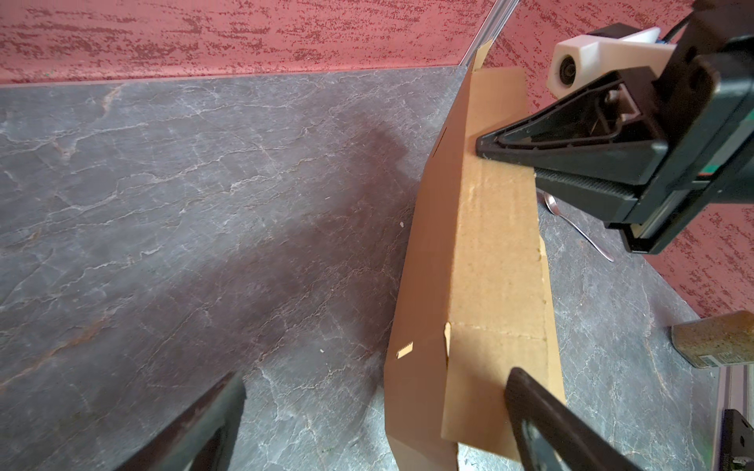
If the jaws kept going straight ahead, would they pass within 3 centimeters of the cardboard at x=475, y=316?
Answer:
no
How far ahead along the tool axis is the cardboard from the TCP?
Answer:
2.6 centimeters
